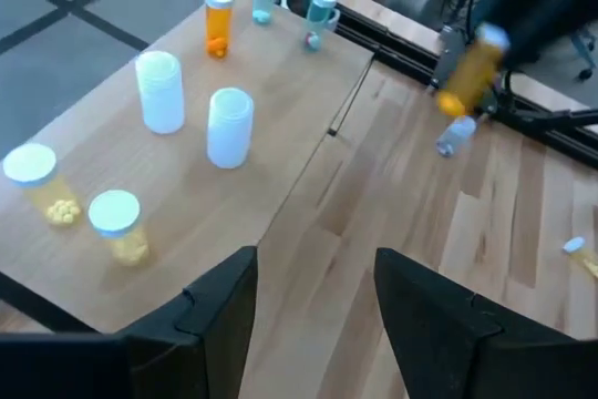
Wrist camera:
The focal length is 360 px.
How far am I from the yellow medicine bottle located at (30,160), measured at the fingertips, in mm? 189
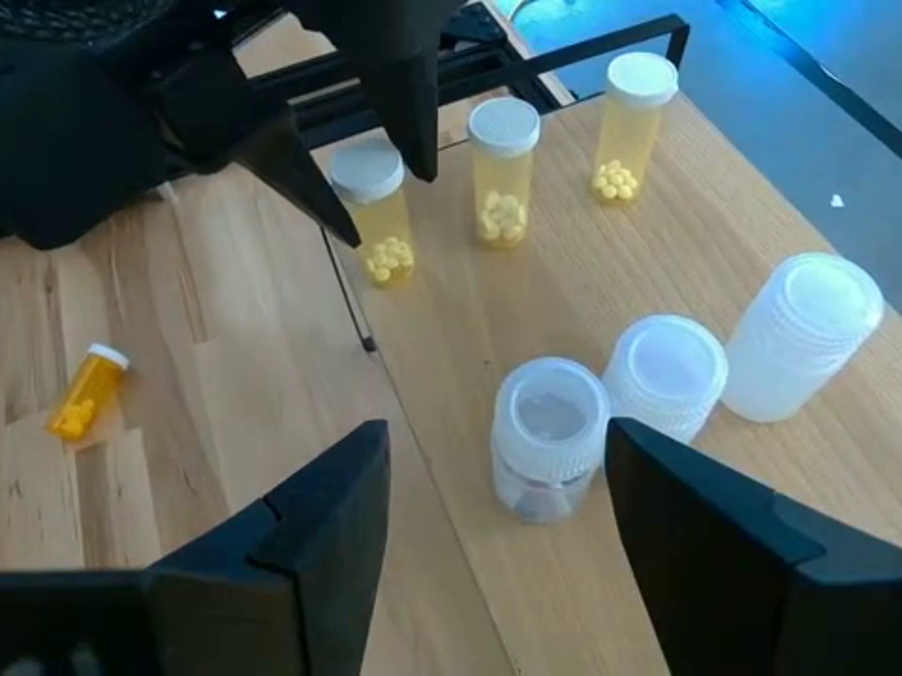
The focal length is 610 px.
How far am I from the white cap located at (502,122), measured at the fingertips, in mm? 154
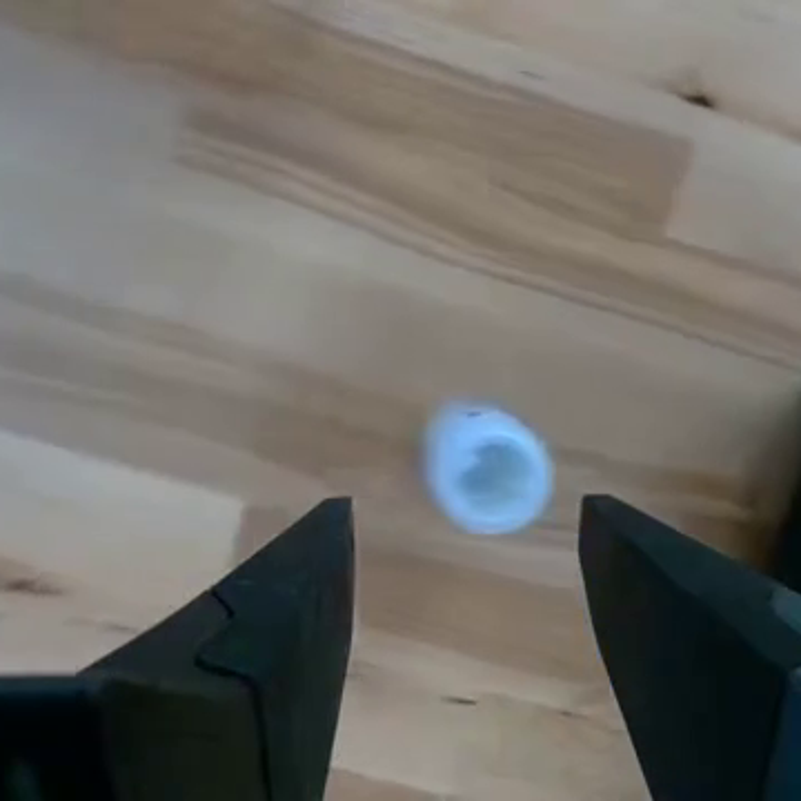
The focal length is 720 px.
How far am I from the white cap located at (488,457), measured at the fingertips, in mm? 90
